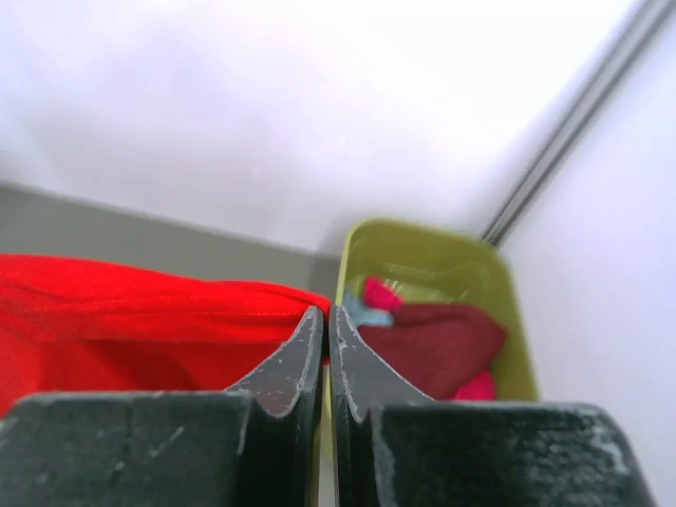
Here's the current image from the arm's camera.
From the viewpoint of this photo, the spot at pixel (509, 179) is 65 centimeters away.
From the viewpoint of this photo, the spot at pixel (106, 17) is 53 centimeters away.
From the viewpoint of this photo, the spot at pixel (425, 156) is 64 centimeters away.
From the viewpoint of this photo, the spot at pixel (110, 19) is 54 centimeters away.
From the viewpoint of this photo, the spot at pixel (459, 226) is 74 centimeters away.
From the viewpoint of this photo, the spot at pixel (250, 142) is 65 centimeters away.
